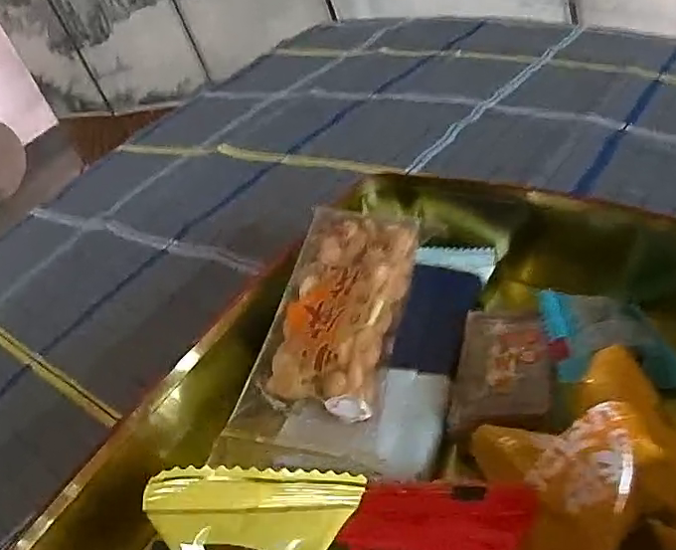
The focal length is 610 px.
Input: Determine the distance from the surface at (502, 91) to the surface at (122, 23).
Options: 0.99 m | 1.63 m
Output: 1.63 m
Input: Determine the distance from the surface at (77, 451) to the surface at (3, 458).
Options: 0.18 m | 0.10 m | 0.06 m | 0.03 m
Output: 0.06 m
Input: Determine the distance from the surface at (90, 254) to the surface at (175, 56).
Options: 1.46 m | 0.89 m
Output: 1.46 m
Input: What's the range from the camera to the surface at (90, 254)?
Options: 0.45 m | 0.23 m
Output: 0.45 m
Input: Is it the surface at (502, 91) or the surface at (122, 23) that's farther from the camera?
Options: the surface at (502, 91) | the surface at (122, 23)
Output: the surface at (122, 23)
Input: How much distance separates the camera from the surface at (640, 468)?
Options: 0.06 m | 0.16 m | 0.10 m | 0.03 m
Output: 0.16 m
